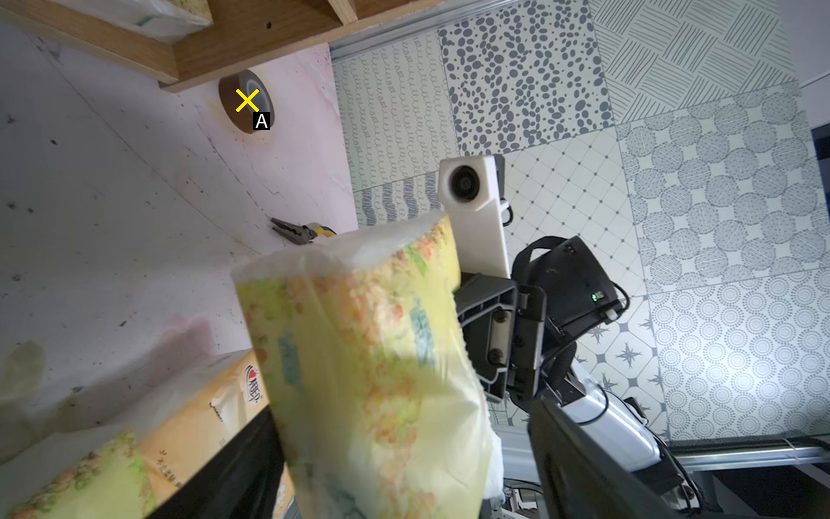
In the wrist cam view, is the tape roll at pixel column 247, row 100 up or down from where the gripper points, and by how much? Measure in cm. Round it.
8 up
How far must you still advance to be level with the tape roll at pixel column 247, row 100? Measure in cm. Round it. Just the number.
28
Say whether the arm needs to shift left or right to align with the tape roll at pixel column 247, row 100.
left
